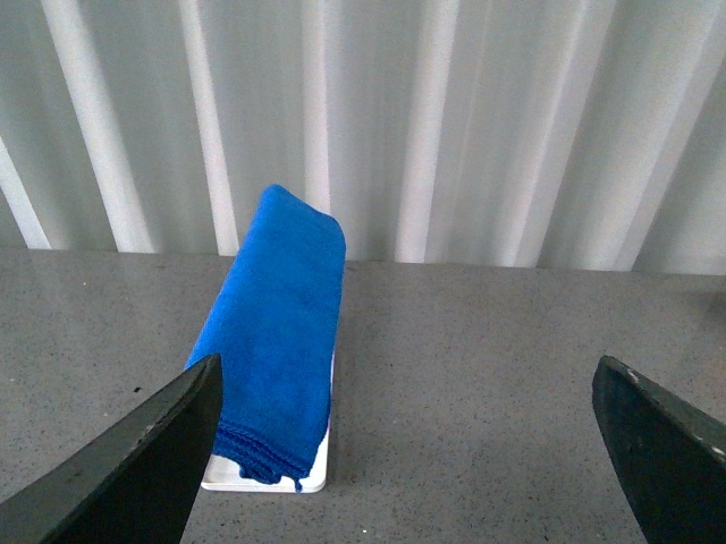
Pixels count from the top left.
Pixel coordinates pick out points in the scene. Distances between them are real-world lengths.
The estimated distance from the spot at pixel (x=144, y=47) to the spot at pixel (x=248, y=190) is 9 in.
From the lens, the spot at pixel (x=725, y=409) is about 19 in away.
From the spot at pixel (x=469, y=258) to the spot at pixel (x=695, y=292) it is 14 in.
